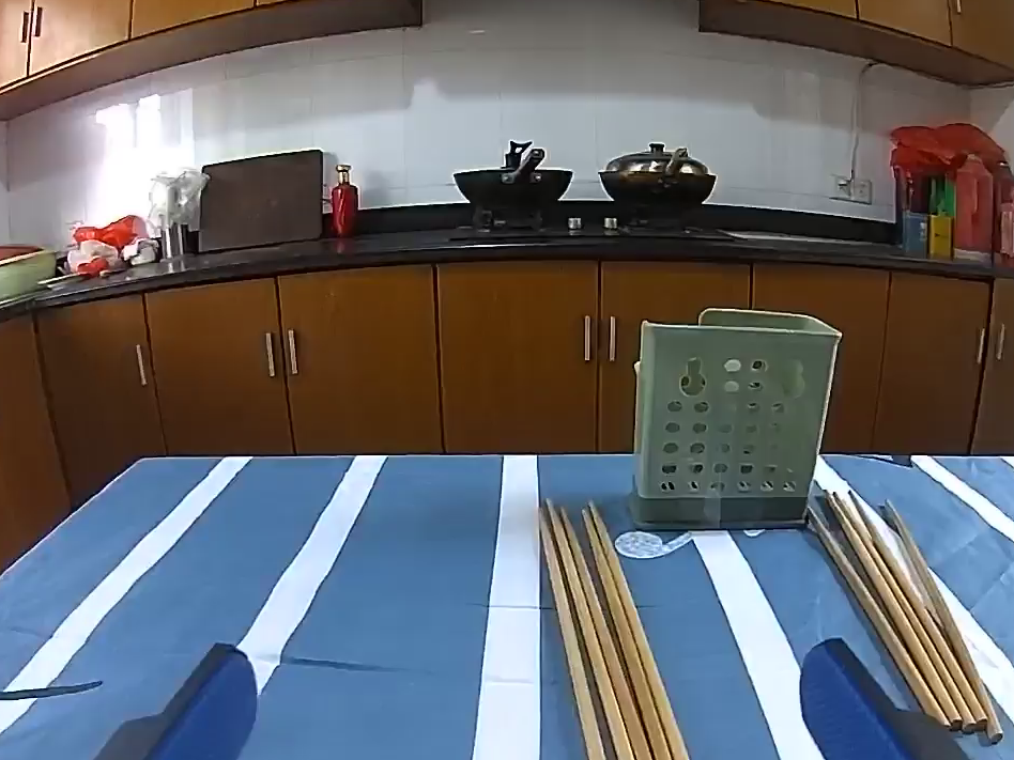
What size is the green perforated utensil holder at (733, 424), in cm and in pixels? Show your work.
True size ≈ 15.8 cm
Edge pixels: (734, 528), (740, 308)
Size in the image = √((740 - 734)² + (528 - 308)²) = 220 px
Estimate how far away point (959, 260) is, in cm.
161.5
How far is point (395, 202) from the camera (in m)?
1.910
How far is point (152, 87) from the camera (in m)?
1.684
